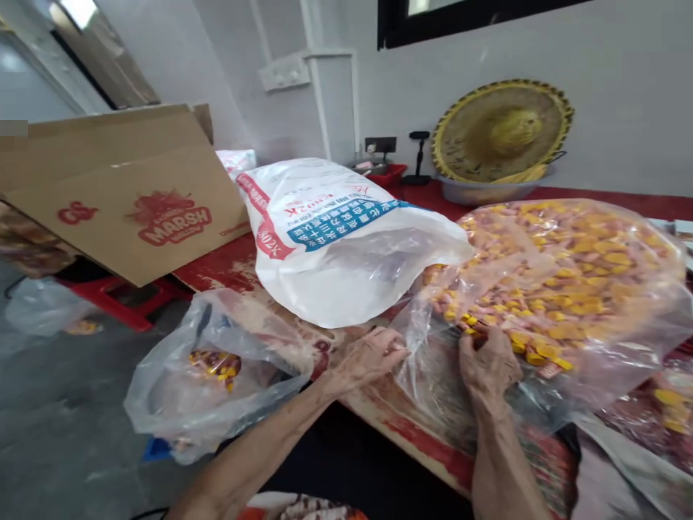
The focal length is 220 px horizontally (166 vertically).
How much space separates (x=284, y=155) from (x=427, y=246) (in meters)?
1.238

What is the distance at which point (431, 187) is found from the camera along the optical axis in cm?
116.2

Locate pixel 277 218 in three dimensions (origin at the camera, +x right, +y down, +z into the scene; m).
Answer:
(-0.185, -0.145, 0.581)

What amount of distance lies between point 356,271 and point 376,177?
747 mm

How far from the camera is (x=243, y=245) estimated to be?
803 mm

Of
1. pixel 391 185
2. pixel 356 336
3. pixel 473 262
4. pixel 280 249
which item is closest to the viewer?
pixel 356 336

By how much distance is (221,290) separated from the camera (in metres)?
0.556

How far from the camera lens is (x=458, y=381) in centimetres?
39.8

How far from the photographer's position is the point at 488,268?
578 millimetres

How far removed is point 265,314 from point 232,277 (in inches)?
9.13

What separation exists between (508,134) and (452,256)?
21.84 inches

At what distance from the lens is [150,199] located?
0.573m

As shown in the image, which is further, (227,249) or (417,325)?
(227,249)

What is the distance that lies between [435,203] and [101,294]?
1.796 meters

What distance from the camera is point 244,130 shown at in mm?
1385

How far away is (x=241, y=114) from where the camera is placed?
126.2cm

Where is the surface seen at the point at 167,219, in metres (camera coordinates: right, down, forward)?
(-0.551, -0.165, 0.639)

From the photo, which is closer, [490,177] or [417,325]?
[417,325]

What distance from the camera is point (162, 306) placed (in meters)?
1.226

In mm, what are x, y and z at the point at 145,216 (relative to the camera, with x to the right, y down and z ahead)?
(-562, -161, 572)

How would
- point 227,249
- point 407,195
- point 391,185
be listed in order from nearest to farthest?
point 227,249 → point 391,185 → point 407,195

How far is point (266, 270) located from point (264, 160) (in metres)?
1.354

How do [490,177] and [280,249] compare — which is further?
[490,177]
